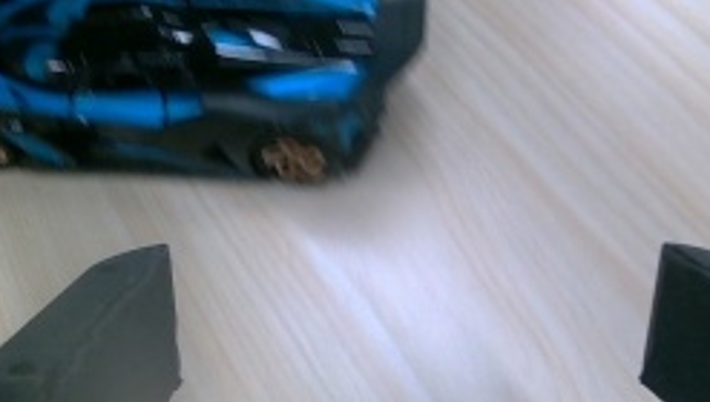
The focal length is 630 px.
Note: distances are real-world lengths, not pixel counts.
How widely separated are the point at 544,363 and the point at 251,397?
0.07 m

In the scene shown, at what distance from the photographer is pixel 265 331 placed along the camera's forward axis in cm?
15.1

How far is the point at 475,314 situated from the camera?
5.95 inches

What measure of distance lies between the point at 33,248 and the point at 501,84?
0.14 metres

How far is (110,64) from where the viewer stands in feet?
0.54

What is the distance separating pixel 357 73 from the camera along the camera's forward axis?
155 mm

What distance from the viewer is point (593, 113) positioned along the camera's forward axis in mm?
184

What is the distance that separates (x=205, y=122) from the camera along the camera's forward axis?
159mm

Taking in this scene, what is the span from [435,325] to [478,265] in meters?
0.02

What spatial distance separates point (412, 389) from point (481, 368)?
0.02 meters

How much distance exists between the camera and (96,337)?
0.203 ft

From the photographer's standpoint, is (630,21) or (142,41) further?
(630,21)

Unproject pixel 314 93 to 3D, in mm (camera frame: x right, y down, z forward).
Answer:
(-10, -26, 155)

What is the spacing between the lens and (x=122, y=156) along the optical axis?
0.17 metres

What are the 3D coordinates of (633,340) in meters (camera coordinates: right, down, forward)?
(0.066, 0.033, 0.146)

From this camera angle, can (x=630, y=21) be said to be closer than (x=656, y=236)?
No

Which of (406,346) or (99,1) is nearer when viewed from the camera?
(406,346)

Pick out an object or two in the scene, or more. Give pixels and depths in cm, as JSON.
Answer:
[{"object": "blue car", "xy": [159, 70], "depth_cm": 16.0}]
